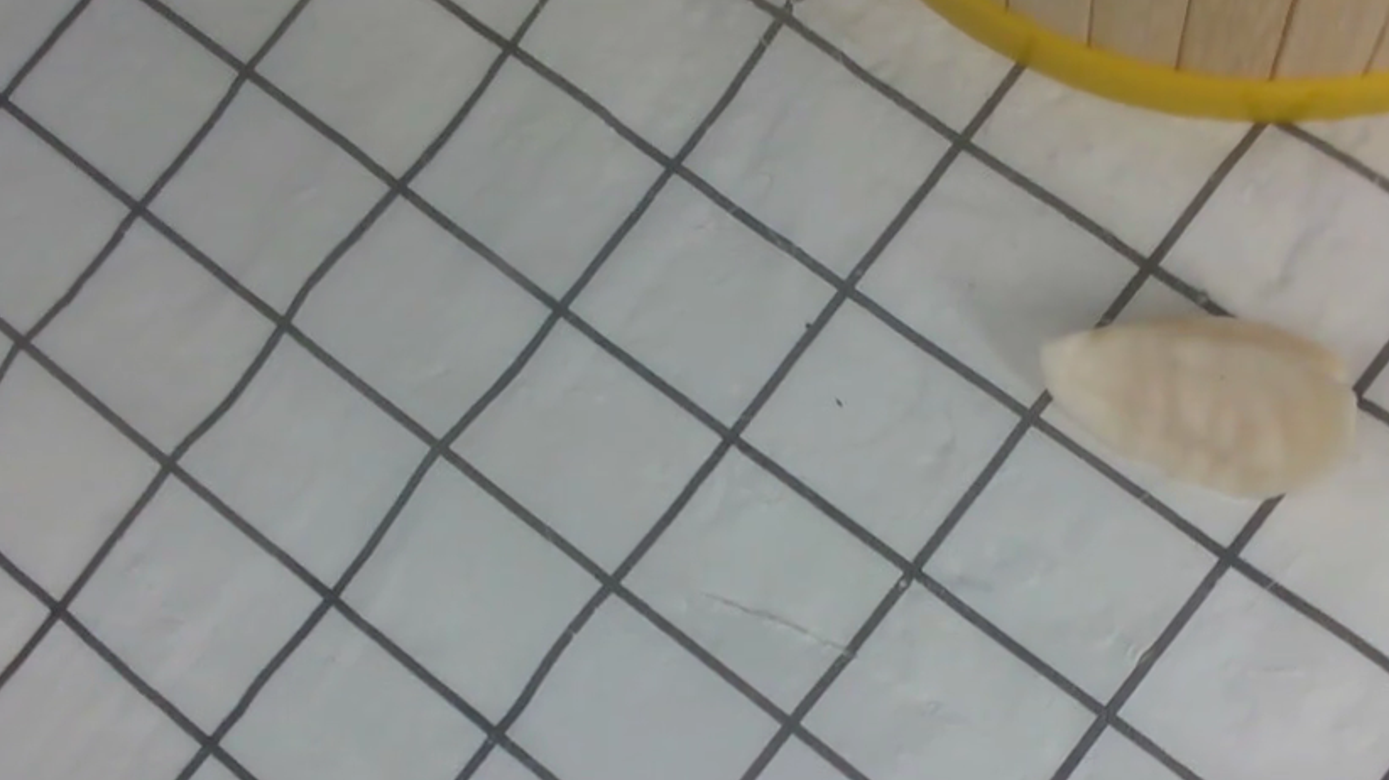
- From the camera, how far is the ridged dumpling?
- 11.5 in
- Hey, how wide's the ridged dumpling?
- 1.3 in
- The ridged dumpling length?
- 2.3 in
